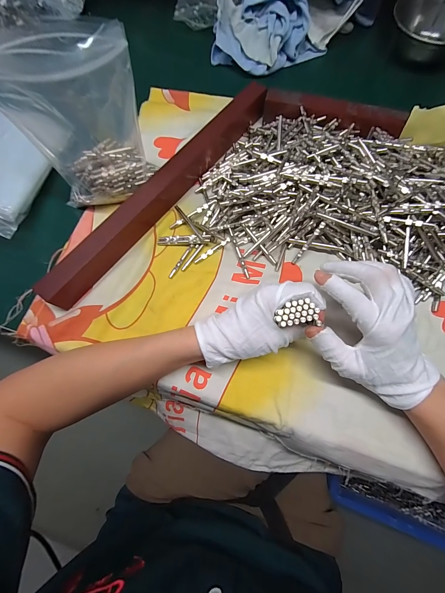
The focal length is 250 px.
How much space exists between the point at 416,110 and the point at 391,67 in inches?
7.92

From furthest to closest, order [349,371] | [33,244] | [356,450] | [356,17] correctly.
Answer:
1. [356,17]
2. [33,244]
3. [356,450]
4. [349,371]

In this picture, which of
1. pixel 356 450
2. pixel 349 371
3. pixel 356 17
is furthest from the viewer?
pixel 356 17

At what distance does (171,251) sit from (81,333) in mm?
143

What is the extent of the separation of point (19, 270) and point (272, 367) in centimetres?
36.2

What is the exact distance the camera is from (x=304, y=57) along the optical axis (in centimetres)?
41.5

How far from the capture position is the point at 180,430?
352mm

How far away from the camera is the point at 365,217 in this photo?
0.923 feet

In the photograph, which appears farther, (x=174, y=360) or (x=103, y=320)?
(x=103, y=320)

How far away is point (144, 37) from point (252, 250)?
593 millimetres

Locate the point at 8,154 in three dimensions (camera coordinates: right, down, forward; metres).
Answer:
(-0.294, -0.195, 0.343)

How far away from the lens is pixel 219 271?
1.008 feet

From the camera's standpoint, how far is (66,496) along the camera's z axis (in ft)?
1.379

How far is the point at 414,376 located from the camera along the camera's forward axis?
0.213 m

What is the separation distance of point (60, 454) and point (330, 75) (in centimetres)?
84.9

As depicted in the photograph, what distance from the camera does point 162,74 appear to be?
0.595 m

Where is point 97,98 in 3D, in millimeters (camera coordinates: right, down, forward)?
(-135, -214, 269)

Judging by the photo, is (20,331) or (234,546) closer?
(234,546)

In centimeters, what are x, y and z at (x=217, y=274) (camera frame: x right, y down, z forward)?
(-0.6, -2.7, 30.5)

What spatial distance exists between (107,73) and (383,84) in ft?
1.515

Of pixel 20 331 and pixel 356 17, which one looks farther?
pixel 356 17

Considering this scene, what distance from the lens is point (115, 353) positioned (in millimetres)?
240

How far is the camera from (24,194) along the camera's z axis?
1.073 ft
